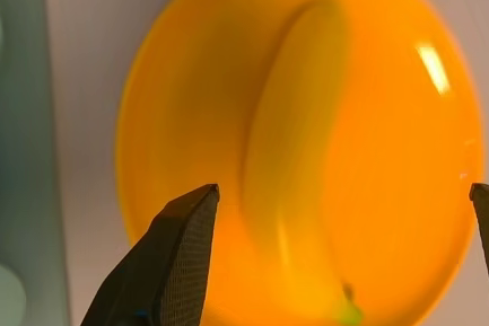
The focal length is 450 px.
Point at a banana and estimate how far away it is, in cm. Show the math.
Position in the image: (295, 116)
Edge pixels: (290, 24), (304, 316)
Size in the image = sqrt((304 - 290)**2 + (316 - 24)**2) = 292 px
True size ~ 14.1 cm
Depth = focal length * true size / size in the image = 450 * 14.1 / 292 = 21.7 cm
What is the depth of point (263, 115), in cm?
20.5
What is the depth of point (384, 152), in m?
0.242
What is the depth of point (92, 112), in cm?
17.8
